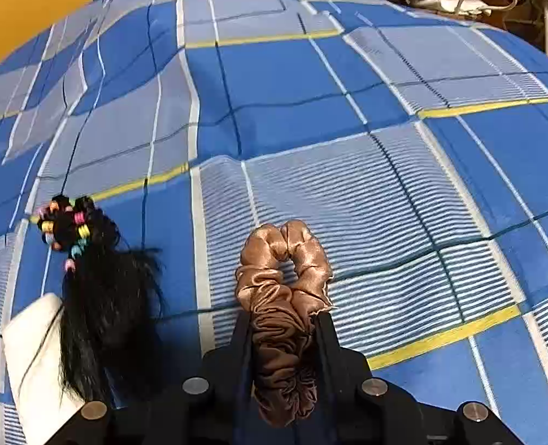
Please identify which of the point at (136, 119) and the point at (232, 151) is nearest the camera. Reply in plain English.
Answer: It looks like the point at (232, 151) is nearer.
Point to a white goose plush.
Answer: This image doesn't seem to have a white goose plush in it.
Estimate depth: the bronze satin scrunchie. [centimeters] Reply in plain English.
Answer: Somewhere near 11.9 cm.
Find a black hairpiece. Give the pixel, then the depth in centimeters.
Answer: (105, 305), 14.6 cm
